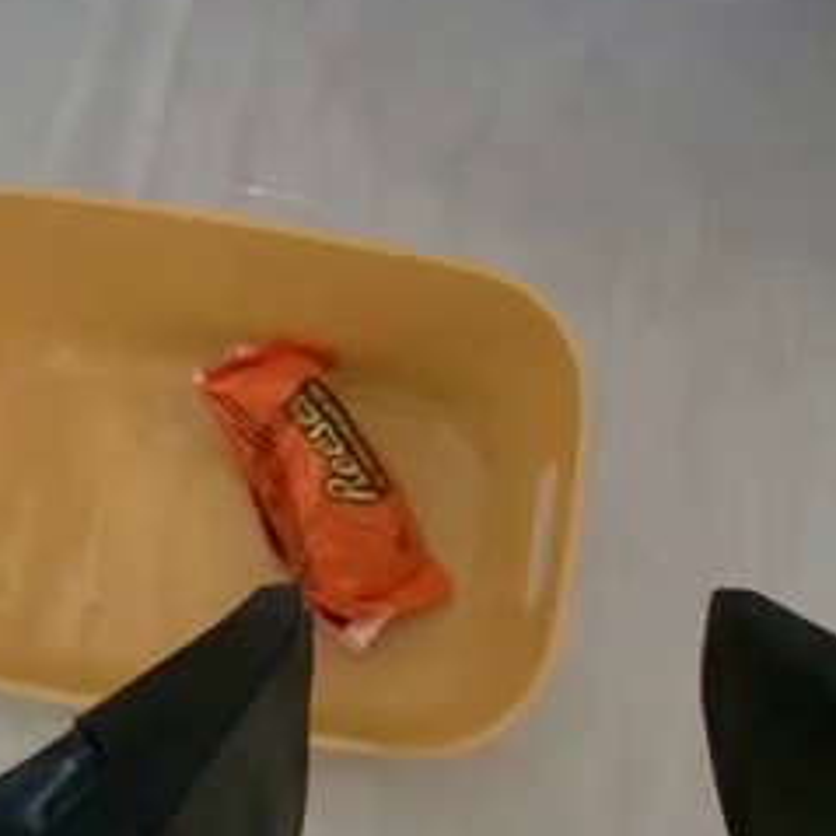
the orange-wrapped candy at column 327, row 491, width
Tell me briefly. Roughly 3.2 cm.
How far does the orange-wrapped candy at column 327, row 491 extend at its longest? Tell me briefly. I'd say 7.2 cm.
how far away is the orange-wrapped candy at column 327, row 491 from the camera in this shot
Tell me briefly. That's 26.2 cm.
